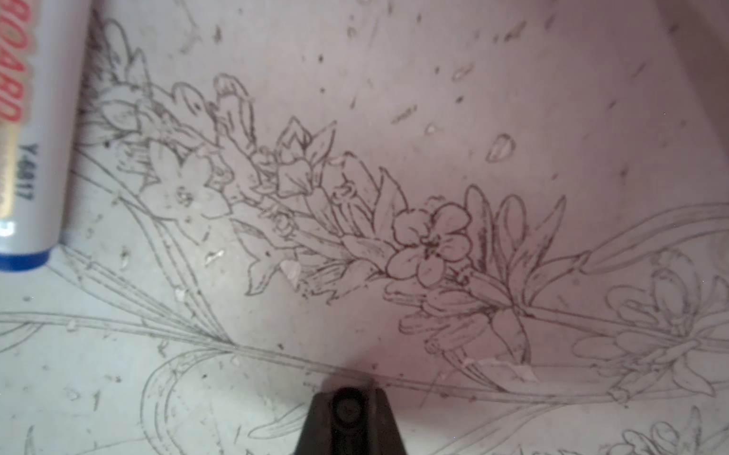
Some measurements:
Operator: Now find how far the black pen cap at pixel [348, 406] is from point [30, 237].
A) 4.9cm B) 8.6cm C) 2.8cm D) 15.0cm
Robot: B
Operator: Looking at this photo, what's the depth of point [13, 124]?
A) 10.2cm B) 5.7cm
Robot: B
Operator: From the camera, how far is the black pen cap at pixel [348, 406]?
A) 6.2cm B) 9.1cm C) 2.9cm D) 4.2cm
Robot: B
